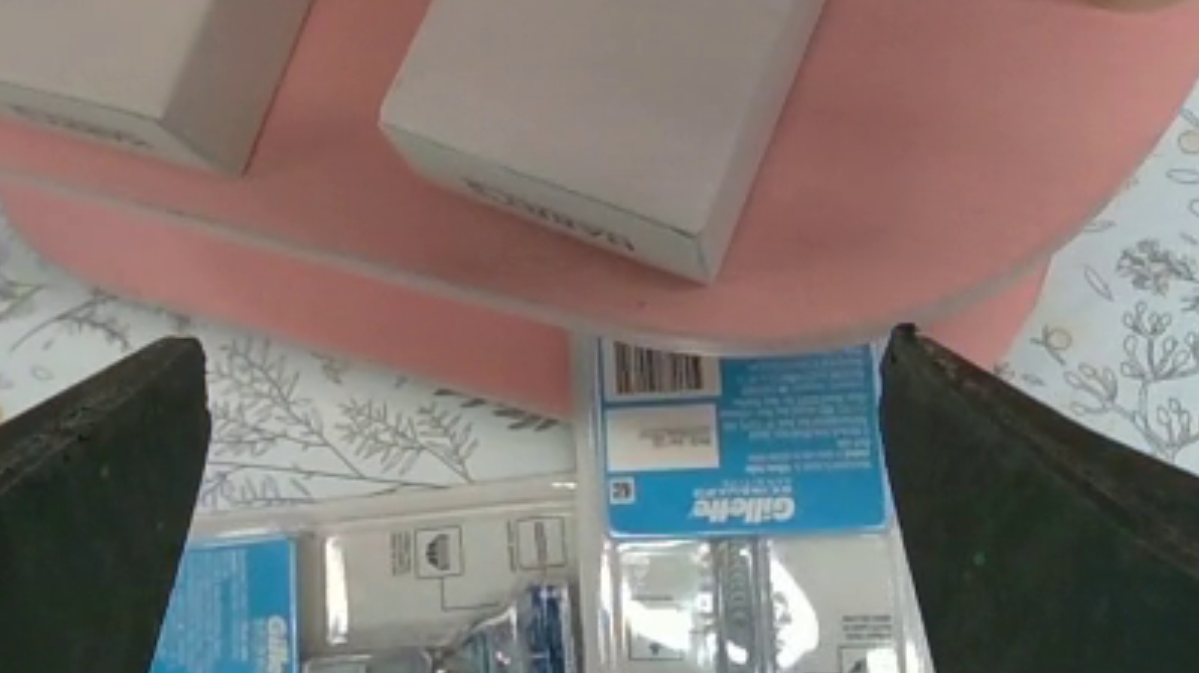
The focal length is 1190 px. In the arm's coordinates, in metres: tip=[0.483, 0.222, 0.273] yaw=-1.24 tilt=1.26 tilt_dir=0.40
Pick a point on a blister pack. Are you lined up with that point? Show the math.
Blister pack: pixel (366, 668)
Where the gripper would land if lowered straight down: (707, 546)
Error right in the image: about -0.109 m
Error up in the image: about -0.032 m
Image right, in the arm's axes = (cos(yaw), sin(yaw)) = (cos(-1.24), sin(-1.24)) = (0.325, -0.946)
Image up, in the arm's axes = (-sin(yaw), cos(yaw)) = (0.946, 0.325)
Move = error right * image right + error up * image up = -0.109 * (0.325, -0.946) + (-0.032) * (0.946, 0.325) = (-0.066, 0.093) m
Goal = tip + move = (0.483, 0.222) + (-0.066, 0.093) = (0.417, 0.315) m
Length of the move = sqrt((-0.066)^2 + 0.093^2) = 0.114 m
Lined up (within 0.02 m)? 0.114 >= 0.02, so no
